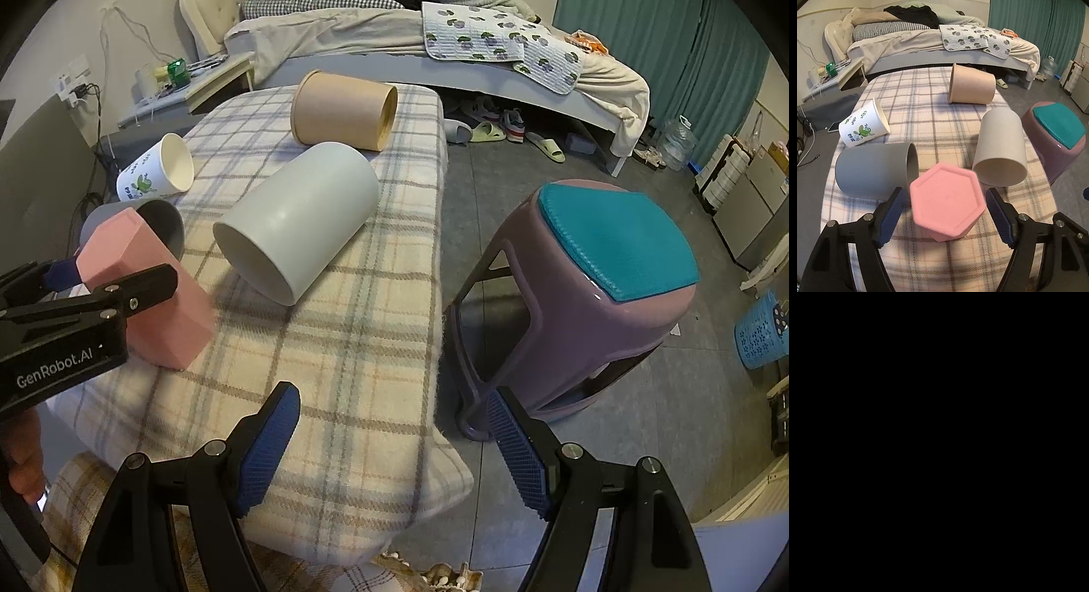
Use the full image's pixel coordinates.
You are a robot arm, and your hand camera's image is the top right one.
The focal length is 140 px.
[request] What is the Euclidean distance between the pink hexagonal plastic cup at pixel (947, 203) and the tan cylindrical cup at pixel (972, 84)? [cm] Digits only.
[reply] 23
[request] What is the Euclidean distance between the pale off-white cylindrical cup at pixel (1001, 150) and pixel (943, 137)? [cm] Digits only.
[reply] 12
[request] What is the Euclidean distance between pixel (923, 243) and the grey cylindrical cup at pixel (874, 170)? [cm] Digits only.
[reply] 11
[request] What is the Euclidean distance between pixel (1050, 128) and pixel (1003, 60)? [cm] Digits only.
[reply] 116
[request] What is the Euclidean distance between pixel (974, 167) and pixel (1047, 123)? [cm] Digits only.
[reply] 35
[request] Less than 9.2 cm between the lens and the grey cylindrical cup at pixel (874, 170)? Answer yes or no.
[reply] no
